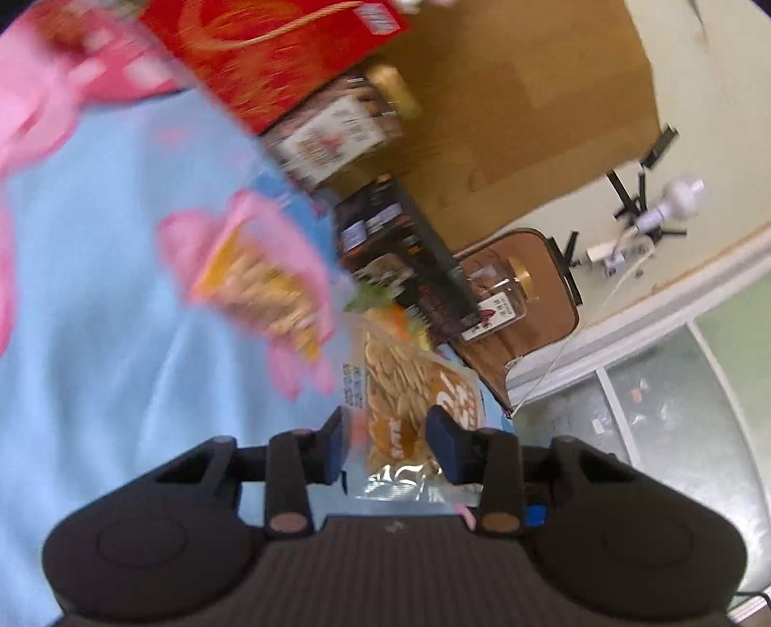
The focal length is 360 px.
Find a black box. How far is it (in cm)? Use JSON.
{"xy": [389, 247], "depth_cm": 33.6}
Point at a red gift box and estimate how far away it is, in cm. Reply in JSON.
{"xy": [260, 55], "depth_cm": 23.7}
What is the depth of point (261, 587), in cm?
4.2
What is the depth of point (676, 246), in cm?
62.1
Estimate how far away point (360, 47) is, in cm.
24.7
